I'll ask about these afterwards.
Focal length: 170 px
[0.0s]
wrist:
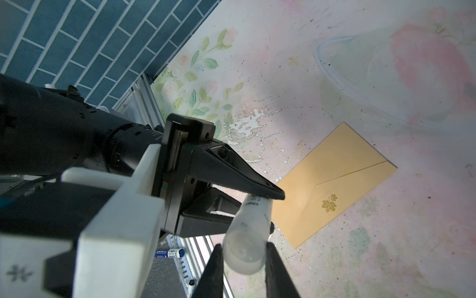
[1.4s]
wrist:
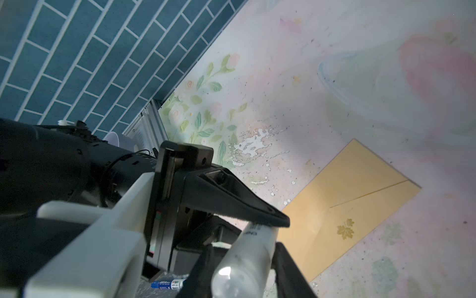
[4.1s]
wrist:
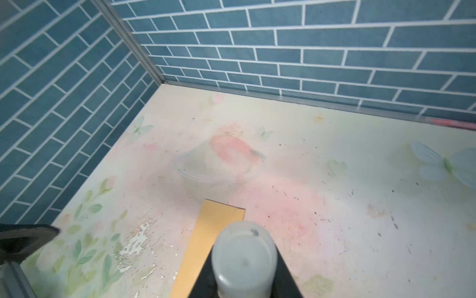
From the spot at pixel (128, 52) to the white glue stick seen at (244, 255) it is eighty-three centimetres.
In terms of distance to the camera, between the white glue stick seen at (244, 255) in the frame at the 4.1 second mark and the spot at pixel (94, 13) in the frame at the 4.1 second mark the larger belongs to the spot at pixel (94, 13) in the frame at the 4.1 second mark.
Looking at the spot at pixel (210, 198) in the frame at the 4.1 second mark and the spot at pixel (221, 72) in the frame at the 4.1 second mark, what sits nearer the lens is the spot at pixel (210, 198) in the frame at the 4.1 second mark.
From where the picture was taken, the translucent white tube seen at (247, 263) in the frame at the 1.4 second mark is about eight centimetres away.
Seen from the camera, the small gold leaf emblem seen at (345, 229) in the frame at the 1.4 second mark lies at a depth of twenty-eight centimetres.
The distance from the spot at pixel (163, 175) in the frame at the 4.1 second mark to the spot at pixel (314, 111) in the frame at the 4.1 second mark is forty-six centimetres.
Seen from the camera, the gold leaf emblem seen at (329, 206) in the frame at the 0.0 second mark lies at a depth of thirty-one centimetres.
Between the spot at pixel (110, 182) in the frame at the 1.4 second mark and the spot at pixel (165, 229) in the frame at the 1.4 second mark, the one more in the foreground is the spot at pixel (165, 229) in the frame at the 1.4 second mark.
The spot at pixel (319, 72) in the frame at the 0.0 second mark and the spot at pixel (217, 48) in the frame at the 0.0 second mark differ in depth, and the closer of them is the spot at pixel (319, 72) in the frame at the 0.0 second mark.
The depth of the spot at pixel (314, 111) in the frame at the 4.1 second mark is forty-six centimetres.
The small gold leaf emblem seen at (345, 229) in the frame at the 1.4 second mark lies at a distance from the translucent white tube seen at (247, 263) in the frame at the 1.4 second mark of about twenty-seven centimetres.
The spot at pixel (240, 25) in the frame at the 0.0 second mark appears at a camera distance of forty-three centimetres.
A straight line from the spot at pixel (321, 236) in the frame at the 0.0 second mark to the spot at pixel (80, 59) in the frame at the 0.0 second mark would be seventy-three centimetres long.
